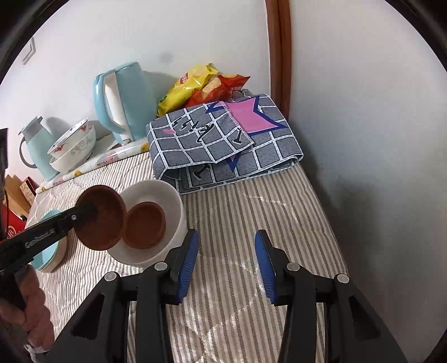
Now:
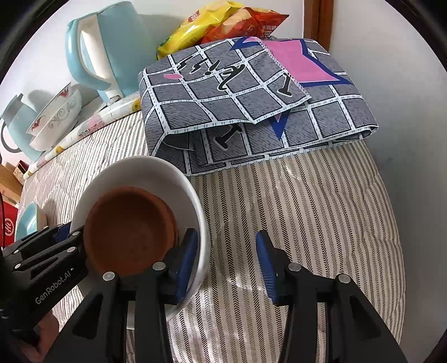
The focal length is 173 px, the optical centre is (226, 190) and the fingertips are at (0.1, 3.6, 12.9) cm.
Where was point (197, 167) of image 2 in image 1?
[183, 189]
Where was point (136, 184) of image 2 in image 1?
[148, 200]
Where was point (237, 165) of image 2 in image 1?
[206, 188]
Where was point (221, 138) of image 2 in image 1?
[197, 172]
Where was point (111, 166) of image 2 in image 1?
[127, 188]
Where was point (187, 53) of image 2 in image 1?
[178, 114]
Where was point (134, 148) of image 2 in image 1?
[142, 177]
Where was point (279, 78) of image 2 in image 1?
[234, 132]
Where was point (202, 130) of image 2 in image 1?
[186, 167]
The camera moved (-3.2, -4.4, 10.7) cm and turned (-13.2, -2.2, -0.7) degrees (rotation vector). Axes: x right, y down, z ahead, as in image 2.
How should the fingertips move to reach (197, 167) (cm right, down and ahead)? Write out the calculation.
In image 1: (183, 189)
Lens distortion: small
Corrected for the turn = (183, 189) rotated by (13.2, 2.2, 0.7) degrees = (189, 148)
Parallax in y = 148 - 167 = -19 px
Pixels from centre = 148 - 190 = -42 px
Depth = (focal length * move down - pixels from centre * move ahead) / parallax = (173 * (-4.4) - (-42) * 10.7) / (-19) = (-761.2 - (-449.4)) / (-19) = -311.8 / (-19) = 16.4 cm
Right of the camera = (x - centre x) * depth / focal length = (197 - 226) * 16.4 / 173 = -2.7 cm
Down from the camera = (y - centre y) * depth / focal length = (167 - 190) * 16.4 / 173 = -2.2 cm
Offset = (right, down, depth) - fingertips = (-2.7, -2.2, 16.4) - (0.1, 3.6, 12.9) = (-2.8, -5.8, 3.5) cm
Between the fingers? no
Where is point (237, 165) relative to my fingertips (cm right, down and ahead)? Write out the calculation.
In image 1: (206, 188)
Lens distortion: small
Corrected for the turn = (206, 188) rotated by (13.2, 2.2, 0.7) degrees = (213, 147)
Parallax in x = 213 - 237 = -24 px
Pixels from centre = 213 - 226 = -13 px
Depth = (focal length * move right - pixels from centre * move ahead) / parallax = (173 * (-3.2) - (-13) * 10.7) / (-24) = (-553.6 - (-139.1)) / (-24) = -414.5 / (-24) = 17.3 cm
Right of the camera = (x - centre x) * depth / focal length = (237 - 226) * 17.3 / 173 = 1.1 cm
Down from the camera = (y - centre y) * depth / focal length = (165 - 190) * 17.3 / 173 = -2.5 cm
Offset = (right, down, depth) - fingertips = (1.1, -2.5, 17.3) - (0.1, 3.6, 12.9) = (1.0, -6.1, 4.4) cm
Between the fingers? no
